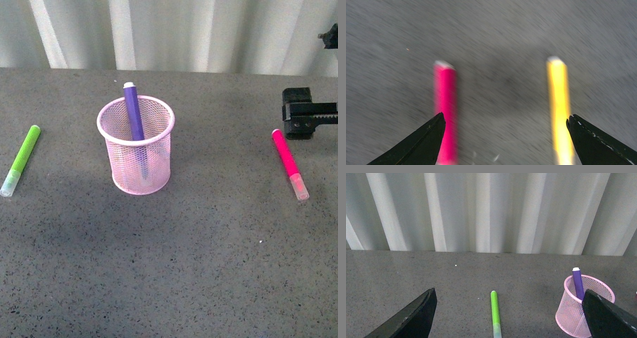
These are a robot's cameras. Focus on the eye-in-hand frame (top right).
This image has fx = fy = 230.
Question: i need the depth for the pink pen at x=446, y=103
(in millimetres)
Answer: 245

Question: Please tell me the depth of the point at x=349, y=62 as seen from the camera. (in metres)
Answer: 0.254

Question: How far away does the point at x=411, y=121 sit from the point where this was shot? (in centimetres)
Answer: 24.0

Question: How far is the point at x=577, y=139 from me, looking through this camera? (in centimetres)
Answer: 10.0

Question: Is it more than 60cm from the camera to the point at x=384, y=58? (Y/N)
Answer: N

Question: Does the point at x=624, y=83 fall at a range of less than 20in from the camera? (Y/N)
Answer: Y

